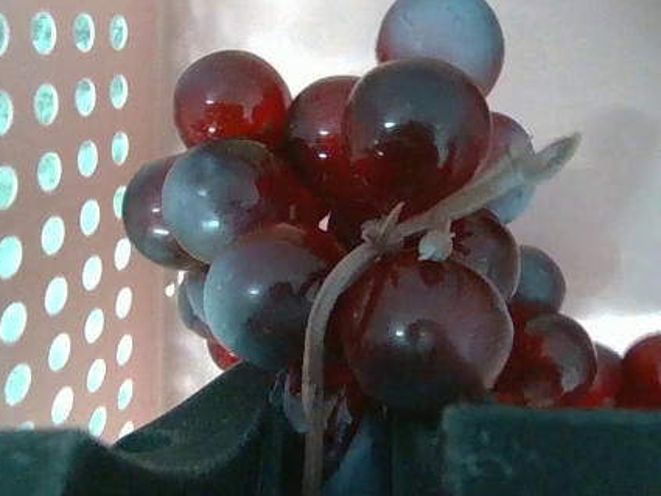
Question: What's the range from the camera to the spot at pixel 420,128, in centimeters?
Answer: 9.2

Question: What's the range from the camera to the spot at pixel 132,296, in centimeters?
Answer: 19.7

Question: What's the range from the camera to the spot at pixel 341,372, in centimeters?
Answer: 9.5

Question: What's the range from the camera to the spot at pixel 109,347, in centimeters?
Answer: 18.9

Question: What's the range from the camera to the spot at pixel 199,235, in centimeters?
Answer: 10.6

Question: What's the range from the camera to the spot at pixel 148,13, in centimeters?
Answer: 18.3

